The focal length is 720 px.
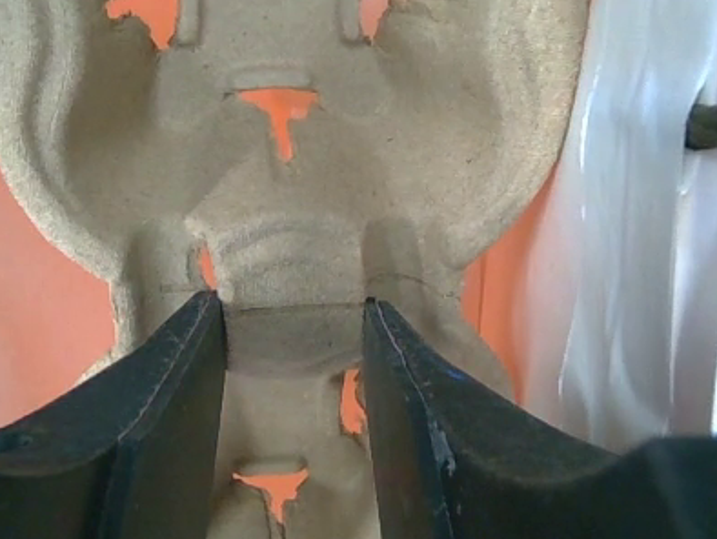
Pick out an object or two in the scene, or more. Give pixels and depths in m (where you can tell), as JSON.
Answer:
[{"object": "pulp cup carrier", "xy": [281, 2], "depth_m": 0.150}, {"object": "bag", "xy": [534, 257]}]

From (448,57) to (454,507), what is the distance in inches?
3.67

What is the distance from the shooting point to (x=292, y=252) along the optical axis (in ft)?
0.440

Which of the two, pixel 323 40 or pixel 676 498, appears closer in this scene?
pixel 676 498

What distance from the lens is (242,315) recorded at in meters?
0.136

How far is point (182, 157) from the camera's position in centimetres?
14.4

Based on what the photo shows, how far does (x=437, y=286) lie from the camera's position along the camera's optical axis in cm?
14.5

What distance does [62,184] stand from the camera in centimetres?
12.0

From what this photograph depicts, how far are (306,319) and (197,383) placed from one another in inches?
1.35

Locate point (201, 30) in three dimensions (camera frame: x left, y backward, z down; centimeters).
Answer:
(3.4, -14.8, -5.1)

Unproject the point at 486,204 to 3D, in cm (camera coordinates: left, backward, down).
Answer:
(-2.4, -13.8, -1.2)

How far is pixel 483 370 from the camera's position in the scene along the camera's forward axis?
0.147 m

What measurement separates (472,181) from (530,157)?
1.2 cm

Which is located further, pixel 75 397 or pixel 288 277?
pixel 288 277

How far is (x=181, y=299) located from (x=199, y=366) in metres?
0.032

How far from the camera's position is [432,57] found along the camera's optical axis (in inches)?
5.50

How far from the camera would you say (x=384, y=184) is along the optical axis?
0.147 m

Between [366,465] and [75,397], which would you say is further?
[366,465]
